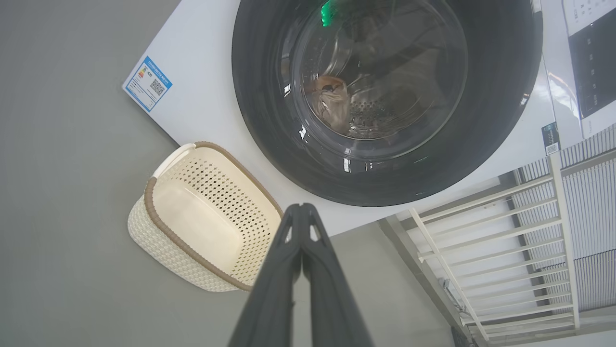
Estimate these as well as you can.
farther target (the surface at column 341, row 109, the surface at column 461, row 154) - the surface at column 341, row 109
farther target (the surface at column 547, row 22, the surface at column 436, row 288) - the surface at column 436, row 288
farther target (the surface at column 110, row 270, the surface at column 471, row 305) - the surface at column 471, row 305
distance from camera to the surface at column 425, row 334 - 129 centimeters
